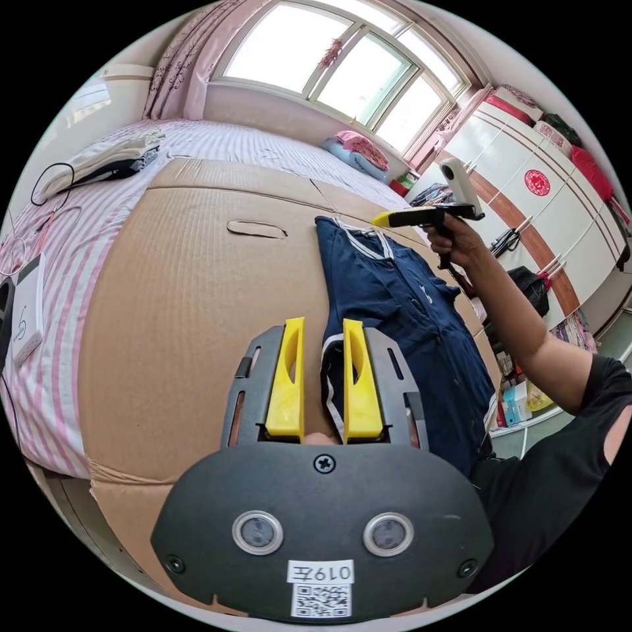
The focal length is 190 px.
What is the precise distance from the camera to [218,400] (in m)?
0.198

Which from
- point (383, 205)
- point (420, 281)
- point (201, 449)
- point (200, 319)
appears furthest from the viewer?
point (383, 205)

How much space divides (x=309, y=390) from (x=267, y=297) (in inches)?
6.71

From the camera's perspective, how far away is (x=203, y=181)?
16.79 inches

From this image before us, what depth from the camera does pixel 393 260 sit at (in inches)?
22.51

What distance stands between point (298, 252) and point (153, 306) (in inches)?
12.74

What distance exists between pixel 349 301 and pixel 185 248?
1.142 feet

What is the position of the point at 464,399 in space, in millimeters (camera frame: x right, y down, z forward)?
(424, 234, 414)

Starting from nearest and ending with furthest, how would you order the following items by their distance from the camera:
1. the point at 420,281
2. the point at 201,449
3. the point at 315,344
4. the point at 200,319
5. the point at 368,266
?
the point at 201,449 → the point at 200,319 → the point at 315,344 → the point at 368,266 → the point at 420,281

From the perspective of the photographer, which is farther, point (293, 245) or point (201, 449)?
point (293, 245)

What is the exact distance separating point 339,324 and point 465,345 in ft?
1.976

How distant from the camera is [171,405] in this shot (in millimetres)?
166

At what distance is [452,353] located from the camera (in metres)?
0.500

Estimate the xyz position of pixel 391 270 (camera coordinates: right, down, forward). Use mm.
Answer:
(228, -159, 554)

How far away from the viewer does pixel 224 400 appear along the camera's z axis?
0.204m

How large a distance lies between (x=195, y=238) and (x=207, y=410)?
0.325m

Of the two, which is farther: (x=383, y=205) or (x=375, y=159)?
(x=375, y=159)

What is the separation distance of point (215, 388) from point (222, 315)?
0.110m

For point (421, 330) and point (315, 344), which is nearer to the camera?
point (315, 344)

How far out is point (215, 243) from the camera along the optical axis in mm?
325

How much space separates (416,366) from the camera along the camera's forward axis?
377 millimetres

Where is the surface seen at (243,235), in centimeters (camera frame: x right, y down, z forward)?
(-17.2, -19.1, 37.2)

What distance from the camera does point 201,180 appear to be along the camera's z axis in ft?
1.389
